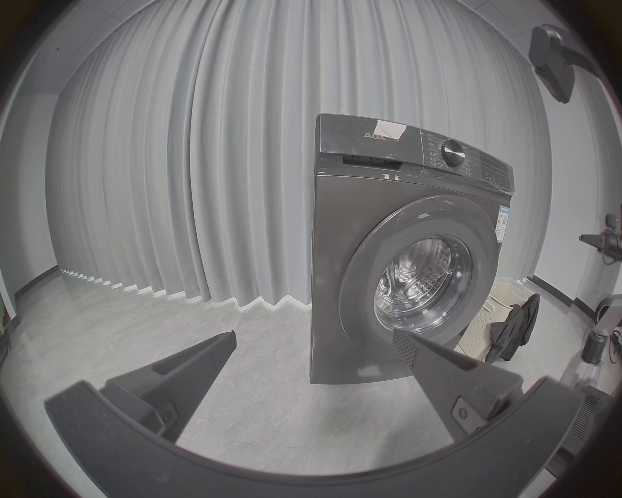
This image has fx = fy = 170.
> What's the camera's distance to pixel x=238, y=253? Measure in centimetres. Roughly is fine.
90 centimetres
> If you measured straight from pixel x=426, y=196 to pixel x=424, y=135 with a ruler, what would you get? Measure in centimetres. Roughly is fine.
13 centimetres
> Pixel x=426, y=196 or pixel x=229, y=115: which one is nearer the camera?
Pixel x=426, y=196
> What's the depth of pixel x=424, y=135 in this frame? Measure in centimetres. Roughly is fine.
27 centimetres
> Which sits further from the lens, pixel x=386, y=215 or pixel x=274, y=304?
Pixel x=274, y=304
